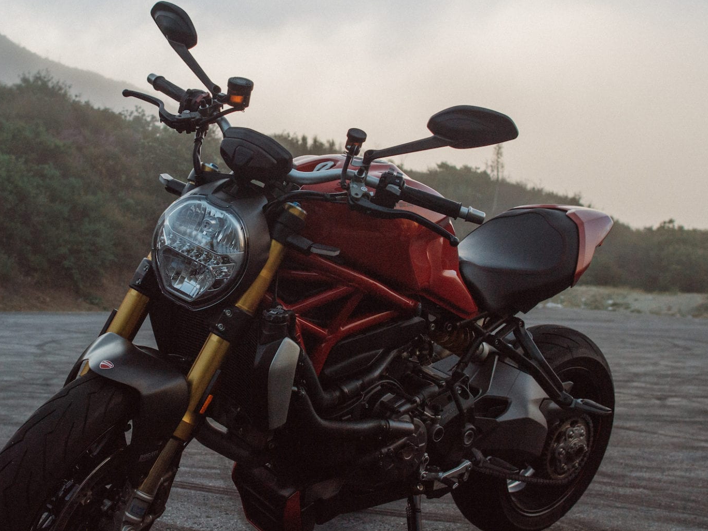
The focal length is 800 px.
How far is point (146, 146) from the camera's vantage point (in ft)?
98.2

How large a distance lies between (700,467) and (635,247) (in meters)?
37.8

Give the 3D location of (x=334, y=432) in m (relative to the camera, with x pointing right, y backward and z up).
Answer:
(-0.06, -2.50, -0.51)

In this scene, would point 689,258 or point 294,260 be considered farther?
point 689,258

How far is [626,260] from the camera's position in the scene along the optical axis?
40546mm

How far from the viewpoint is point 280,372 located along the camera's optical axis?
7.50 ft

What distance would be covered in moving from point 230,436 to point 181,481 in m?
1.74

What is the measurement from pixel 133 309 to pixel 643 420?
5210mm

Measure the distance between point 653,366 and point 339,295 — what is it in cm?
868

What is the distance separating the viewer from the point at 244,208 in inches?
90.4

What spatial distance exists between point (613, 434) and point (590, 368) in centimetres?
236

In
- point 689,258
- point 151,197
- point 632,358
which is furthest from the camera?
point 689,258

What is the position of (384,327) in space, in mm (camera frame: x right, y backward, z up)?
(95, -2742, -206)

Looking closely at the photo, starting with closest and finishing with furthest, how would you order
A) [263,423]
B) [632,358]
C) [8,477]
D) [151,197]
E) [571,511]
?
1. [8,477]
2. [263,423]
3. [571,511]
4. [632,358]
5. [151,197]

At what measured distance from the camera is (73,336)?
10636mm

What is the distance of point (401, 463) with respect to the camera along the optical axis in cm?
274

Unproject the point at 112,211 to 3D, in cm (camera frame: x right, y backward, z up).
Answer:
(-742, -2399, 166)

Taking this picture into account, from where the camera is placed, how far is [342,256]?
2.59 m

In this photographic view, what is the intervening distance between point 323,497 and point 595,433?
1.73 m

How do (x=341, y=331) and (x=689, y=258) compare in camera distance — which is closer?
(x=341, y=331)

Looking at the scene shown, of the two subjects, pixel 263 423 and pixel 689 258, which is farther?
pixel 689 258

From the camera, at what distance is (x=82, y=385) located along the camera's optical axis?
2.12 m

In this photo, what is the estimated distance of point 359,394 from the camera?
2671mm
